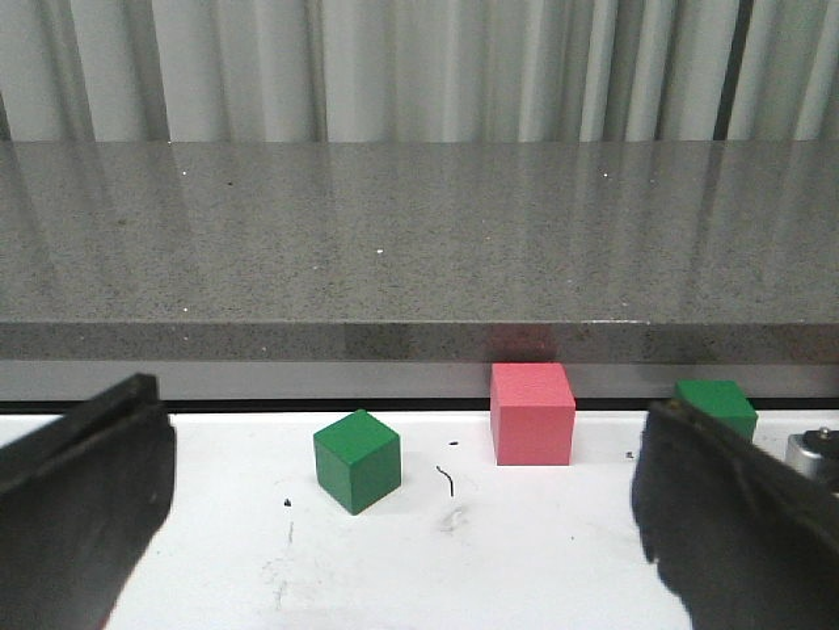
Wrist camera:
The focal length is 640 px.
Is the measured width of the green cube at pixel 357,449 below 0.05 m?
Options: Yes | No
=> No
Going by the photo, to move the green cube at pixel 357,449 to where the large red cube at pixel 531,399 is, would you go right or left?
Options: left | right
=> right
